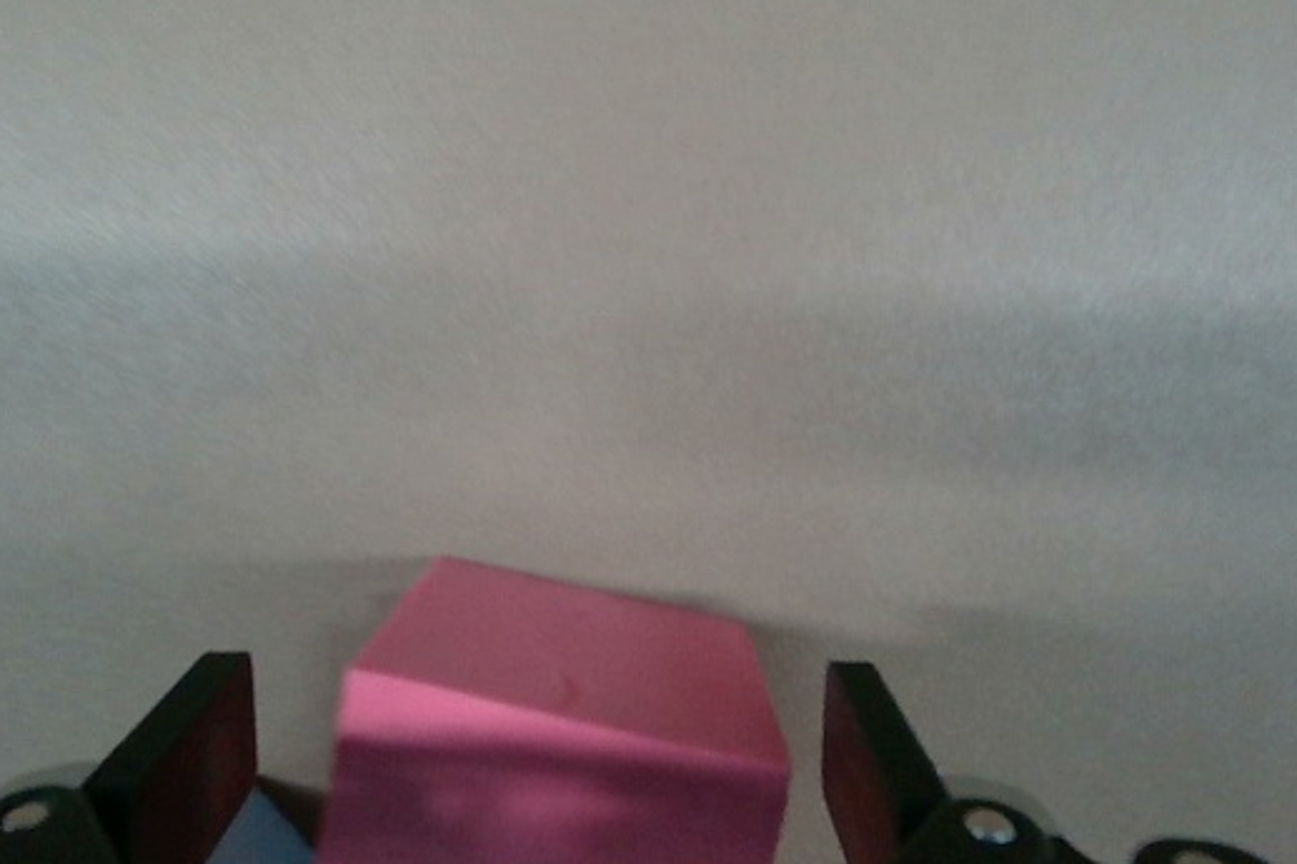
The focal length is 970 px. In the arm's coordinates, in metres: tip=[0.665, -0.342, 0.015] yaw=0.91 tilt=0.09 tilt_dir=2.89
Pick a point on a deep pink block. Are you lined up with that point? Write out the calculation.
Deep pink block: pixel (562, 755)
Spot straight below the gripper: (540, 708)
Gap right in the picture ≈ 0.007 m
Gap up in the picture ≈ 0.009 m (measured in the arm's xy plane; from this camera angle, the point appears below the landing spot)
Picture right, in the arm's axes = (cos(yaw), sin(yaw)) = (cos(0.91), sin(0.91)) = (0.614, 0.790)
Picture up, in the arm's axes = (-sin(yaw), cos(yaw)) = (-0.790, 0.614)
Move = gap right × picture right + gap up × picture up = 0.007 × (0.614, 0.790) + 0.009 × (-0.790, 0.614) = (-0.003, 0.011) m
Target = tip + move = (0.665, -0.342) + (-0.003, 0.011) = (0.662, -0.331) m
Length of the move = √((-0.003)² + 0.011²) = 0.011 m
Lined up (within 0.02 m)? 0.011 < 0.02, so yes
